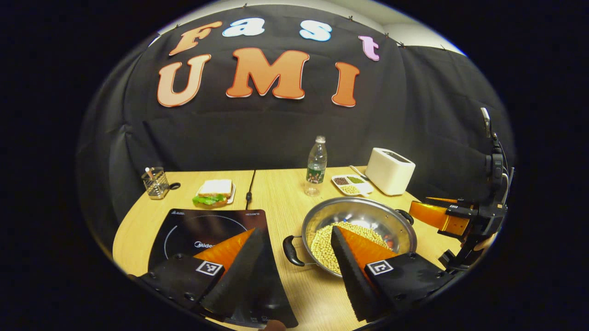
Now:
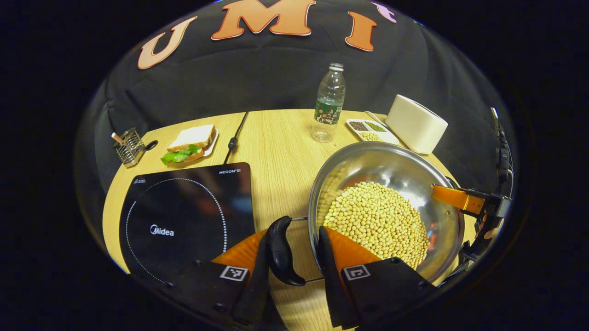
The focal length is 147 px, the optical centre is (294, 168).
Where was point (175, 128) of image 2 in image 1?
[195, 175]
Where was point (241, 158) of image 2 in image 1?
[255, 207]
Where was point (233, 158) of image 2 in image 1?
[250, 206]
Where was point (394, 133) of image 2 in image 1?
[370, 181]
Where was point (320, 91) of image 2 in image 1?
[309, 159]
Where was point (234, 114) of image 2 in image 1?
[245, 171]
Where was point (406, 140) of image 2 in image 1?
[380, 186]
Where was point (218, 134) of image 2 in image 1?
[235, 188]
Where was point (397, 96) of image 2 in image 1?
[373, 150]
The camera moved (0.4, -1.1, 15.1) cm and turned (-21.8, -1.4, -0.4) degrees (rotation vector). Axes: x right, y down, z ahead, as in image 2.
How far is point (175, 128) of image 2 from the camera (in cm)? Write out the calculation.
Same point in image 1: (195, 175)
Lens distortion: too large to triangulate
Depth by eye ~ 39.8 cm
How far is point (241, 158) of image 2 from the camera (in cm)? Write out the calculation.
Same point in image 1: (255, 207)
Lens distortion: too large to triangulate
Depth by eye ~ 29.5 cm
